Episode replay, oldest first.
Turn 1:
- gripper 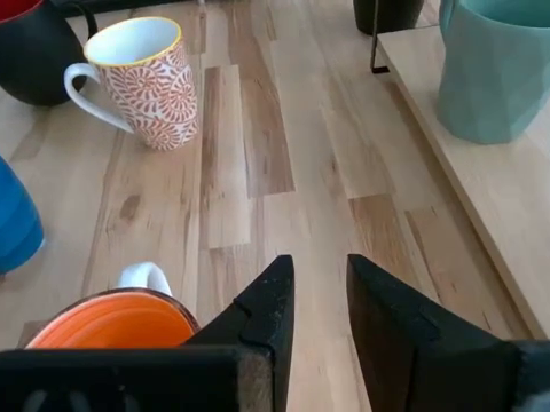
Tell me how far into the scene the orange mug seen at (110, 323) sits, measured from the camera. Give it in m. 0.182
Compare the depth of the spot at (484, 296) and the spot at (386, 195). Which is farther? spot at (386, 195)
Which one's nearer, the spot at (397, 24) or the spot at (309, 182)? spot at (309, 182)
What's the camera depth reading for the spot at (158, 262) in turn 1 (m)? 0.308
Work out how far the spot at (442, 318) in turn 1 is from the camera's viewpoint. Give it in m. 0.067
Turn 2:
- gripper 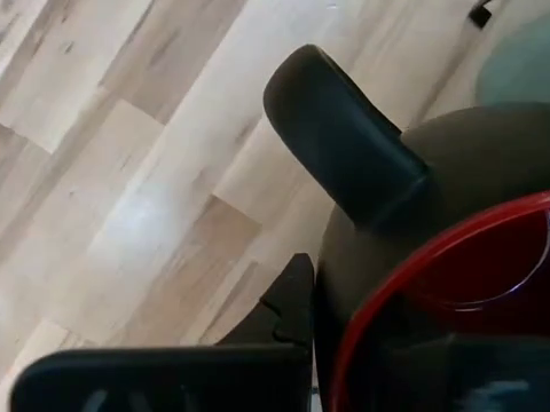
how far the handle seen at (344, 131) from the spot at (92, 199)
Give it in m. 0.190
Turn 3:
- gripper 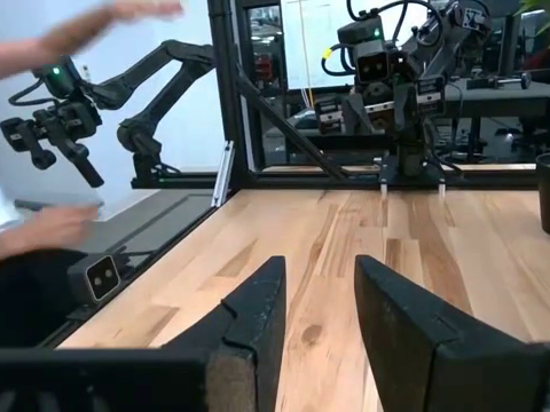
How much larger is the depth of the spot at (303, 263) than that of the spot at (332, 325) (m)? 0.121
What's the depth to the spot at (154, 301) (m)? 0.445
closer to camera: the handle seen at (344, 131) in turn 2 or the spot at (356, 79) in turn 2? handle seen at (344, 131) in turn 2
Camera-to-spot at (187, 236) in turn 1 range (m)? 0.322
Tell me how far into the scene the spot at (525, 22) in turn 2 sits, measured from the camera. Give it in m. 0.242
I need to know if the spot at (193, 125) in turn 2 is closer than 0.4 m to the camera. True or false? True
